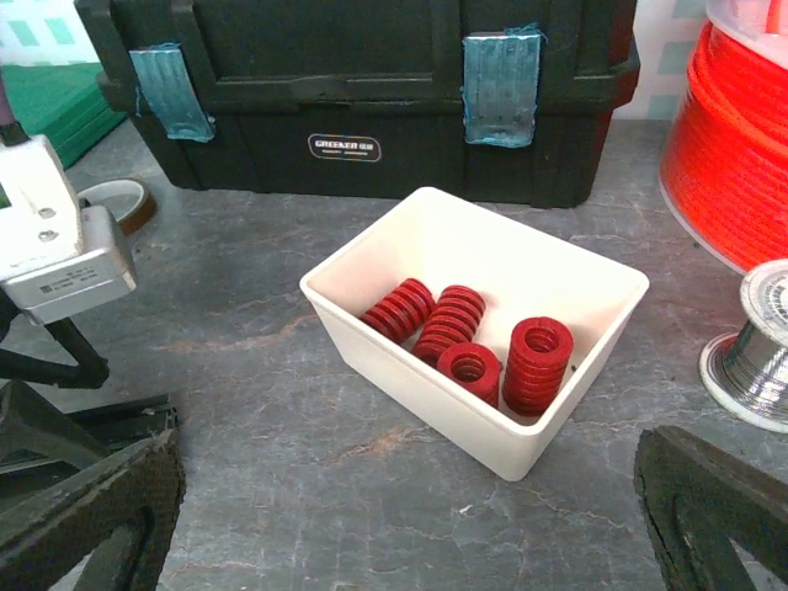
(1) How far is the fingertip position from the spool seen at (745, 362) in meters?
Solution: 0.239
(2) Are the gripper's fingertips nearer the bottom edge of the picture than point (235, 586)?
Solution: no
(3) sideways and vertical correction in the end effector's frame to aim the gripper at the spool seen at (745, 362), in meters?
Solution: 0.182 to the right / 0.067 down
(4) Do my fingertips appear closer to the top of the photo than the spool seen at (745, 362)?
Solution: no
